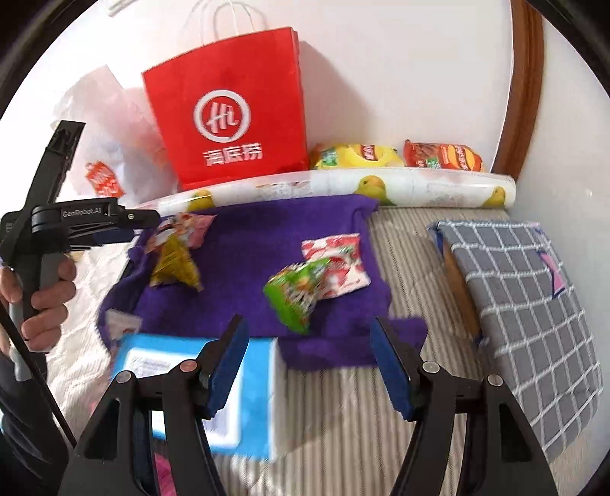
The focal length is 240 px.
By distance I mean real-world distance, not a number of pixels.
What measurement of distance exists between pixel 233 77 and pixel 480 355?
43.6cm

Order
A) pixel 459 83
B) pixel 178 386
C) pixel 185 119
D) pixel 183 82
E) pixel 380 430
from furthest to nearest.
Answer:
1. pixel 459 83
2. pixel 185 119
3. pixel 183 82
4. pixel 380 430
5. pixel 178 386

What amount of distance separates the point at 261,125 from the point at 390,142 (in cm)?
26.7

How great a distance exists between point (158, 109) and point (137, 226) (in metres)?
0.216

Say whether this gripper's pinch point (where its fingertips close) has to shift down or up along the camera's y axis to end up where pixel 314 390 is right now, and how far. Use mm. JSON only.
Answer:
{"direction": "down", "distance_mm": 79}

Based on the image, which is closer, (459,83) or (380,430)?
(380,430)

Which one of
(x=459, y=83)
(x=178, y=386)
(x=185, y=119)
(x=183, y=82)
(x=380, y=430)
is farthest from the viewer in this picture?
(x=459, y=83)

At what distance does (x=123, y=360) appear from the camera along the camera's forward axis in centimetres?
14.4

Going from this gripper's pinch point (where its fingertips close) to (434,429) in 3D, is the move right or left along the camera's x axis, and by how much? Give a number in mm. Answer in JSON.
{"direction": "right", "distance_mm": 33}

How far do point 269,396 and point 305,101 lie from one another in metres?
0.434

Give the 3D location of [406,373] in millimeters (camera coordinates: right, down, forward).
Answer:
(34, 40, 70)

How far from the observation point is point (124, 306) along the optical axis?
231mm

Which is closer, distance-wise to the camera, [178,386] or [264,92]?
[178,386]

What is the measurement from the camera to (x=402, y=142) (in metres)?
0.411

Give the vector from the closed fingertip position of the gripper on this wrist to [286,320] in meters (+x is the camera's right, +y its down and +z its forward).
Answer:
(-0.021, 0.016, 0.067)

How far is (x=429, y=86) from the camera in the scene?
0.312 metres

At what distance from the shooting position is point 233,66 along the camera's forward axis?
21.5 centimetres

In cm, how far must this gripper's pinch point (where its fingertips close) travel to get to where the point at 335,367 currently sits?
9.2

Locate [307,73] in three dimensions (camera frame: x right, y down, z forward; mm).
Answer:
(-4, -321, 313)

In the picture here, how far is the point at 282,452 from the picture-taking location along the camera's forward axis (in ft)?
0.419

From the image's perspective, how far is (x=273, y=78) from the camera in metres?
0.235

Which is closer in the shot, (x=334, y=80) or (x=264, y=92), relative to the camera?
(x=264, y=92)

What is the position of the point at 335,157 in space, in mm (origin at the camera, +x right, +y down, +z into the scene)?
(42, -169, 363)

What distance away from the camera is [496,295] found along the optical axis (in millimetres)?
185

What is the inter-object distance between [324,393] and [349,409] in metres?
0.027

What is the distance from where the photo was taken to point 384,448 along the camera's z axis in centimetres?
14.1

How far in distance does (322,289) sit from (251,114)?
0.819 feet
